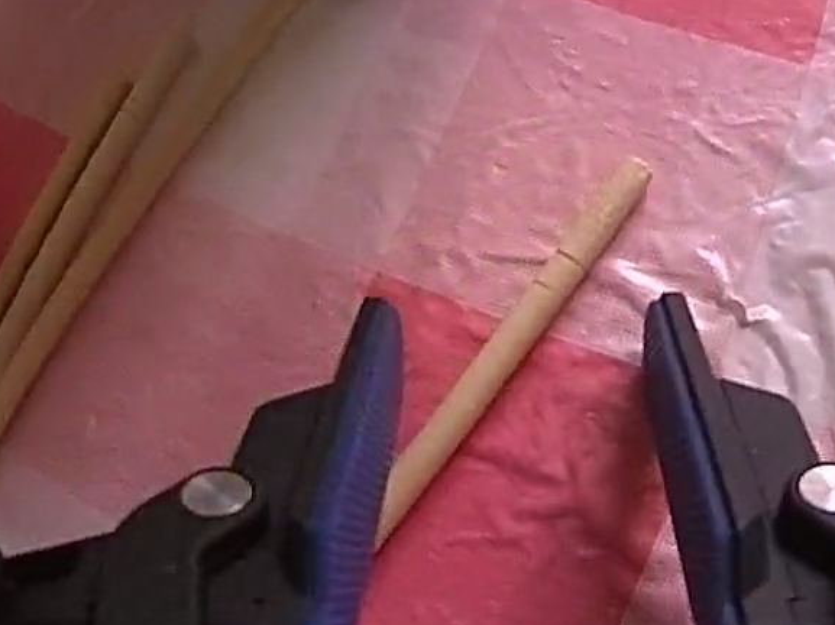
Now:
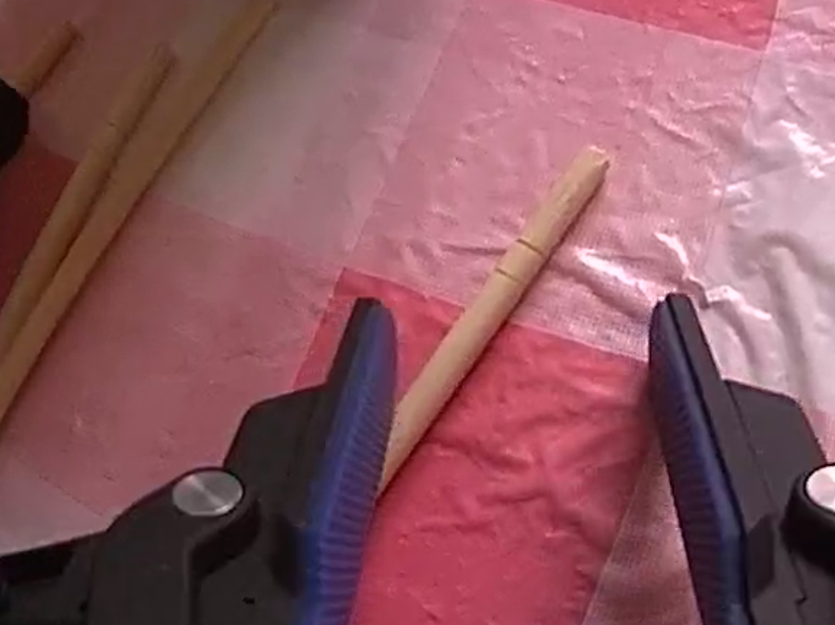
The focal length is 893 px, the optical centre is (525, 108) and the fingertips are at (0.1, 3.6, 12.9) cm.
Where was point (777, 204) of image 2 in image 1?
[819, 225]
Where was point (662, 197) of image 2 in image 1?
[703, 213]
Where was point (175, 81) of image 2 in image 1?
[198, 69]
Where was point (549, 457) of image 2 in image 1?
[584, 474]
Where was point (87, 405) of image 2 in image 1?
[100, 405]
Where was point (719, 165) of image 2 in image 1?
[762, 182]
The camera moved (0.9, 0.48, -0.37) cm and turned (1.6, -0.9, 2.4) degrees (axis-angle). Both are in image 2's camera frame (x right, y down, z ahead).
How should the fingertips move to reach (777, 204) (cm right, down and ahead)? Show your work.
In image 1: (819, 225)
Lens distortion: small
With the camera's turn undone = (819, 225) rotated by (-1.6, 0.9, -2.4) degrees = (841, 238)
Parallax in x = 841 − 777 = 64 px
Pixels from centre = 841 − 525 = 316 px
Depth = (focal length × move right − pixels from centre × move ahead) / parallax = (893 × 0.9 − 316 × (-0.37)) / 64 = (803.7 − (-116.92)) / 64 = 920.62 / 64 = 14.4 cm
Right of the camera = (x − centre x) × depth / focal length = (777 − 525) × 14.4 / 893 = 4.1 cm
Down from the camera = (y − centre y) × depth / focal length = (204 − 108) × 14.4 / 893 = 1.5 cm
Offset = (right, down, depth) − fingertips = (4.1, 1.5, 14.4) − (0.1, 3.6, 12.9) = (4.0, -2.1, 1.5) cm
Is that point where the fingertips would close? no
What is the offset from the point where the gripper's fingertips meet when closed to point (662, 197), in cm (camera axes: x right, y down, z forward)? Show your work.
In image 1: (703, 213)
Lens distortion: small
With the camera's turn undone = (703, 213) rotated by (-1.6, 0.9, -2.4) degrees = (723, 231)
Parallax in x = 723 − 662 = 61 px
Pixels from centre = 723 − 525 = 198 px
Depth = (focal length × move right − pixels from centre × move ahead) / parallax = (893 × 0.9 − 198 × (-0.37)) / 61 = (803.7 − (-73.26)) / 61 = 876.96 / 61 = 14.4 cm
Right of the camera = (x − centre x) × depth / focal length = (662 − 525) × 14.4 / 893 = 2.2 cm
Down from the camera = (y − centre y) × depth / focal length = (197 − 108) × 14.4 / 893 = 1.4 cm
Offset = (right, down, depth) − fingertips = (2.2, 1.4, 14.4) − (0.1, 3.6, 12.9) = (2.1, -2.2, 1.5) cm
Is that point where the fingertips would close? no
